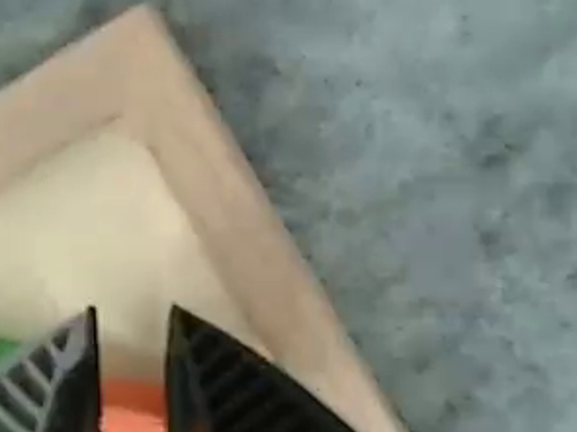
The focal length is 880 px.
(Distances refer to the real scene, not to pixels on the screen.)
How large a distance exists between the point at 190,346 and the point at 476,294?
43 mm

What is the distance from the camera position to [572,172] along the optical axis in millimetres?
126

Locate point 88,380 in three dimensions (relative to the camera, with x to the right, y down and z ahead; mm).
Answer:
(-26, 22, 114)

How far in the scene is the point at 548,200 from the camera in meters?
0.127

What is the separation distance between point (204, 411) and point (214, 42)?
1.96 inches

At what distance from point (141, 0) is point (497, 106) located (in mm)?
50

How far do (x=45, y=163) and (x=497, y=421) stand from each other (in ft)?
0.250

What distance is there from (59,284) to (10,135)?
0.075ft

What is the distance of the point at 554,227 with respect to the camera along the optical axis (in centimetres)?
12.8

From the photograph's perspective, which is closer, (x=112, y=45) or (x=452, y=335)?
(x=112, y=45)

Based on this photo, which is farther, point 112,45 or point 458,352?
point 458,352

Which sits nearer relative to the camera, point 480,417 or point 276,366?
point 276,366

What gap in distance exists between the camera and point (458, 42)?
12.2cm

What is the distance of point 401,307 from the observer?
131 millimetres

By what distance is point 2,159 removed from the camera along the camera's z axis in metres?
0.116

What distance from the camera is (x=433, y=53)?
122mm

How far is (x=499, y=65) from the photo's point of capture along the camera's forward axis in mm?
123

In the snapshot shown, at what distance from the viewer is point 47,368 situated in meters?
0.110

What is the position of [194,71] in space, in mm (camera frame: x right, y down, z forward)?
(-13, -20, 121)

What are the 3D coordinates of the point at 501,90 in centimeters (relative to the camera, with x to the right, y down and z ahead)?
(2.8, -1.7, 12.3)

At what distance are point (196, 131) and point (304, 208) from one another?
21 mm
